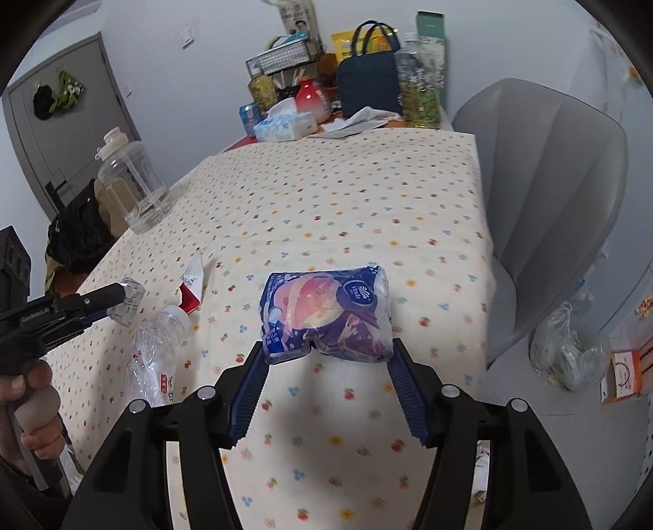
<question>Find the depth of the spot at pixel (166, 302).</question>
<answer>~25 cm</answer>
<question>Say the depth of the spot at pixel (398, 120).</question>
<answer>~50 cm</answer>
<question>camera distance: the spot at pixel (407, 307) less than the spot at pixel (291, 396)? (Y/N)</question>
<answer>N</answer>
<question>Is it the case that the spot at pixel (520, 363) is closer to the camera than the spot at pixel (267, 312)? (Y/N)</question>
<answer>N</answer>
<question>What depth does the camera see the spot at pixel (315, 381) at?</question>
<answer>~16 cm</answer>
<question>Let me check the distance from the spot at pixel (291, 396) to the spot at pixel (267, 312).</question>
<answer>~7 cm</answer>
